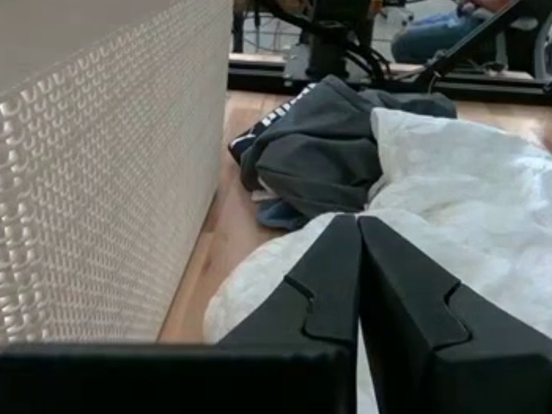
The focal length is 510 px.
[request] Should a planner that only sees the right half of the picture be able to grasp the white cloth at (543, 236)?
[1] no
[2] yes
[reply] [2]
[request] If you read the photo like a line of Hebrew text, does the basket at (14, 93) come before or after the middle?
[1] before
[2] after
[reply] [2]
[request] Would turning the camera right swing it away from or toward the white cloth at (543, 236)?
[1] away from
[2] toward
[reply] [2]
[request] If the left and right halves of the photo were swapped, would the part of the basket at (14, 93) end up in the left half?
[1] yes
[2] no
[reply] [2]
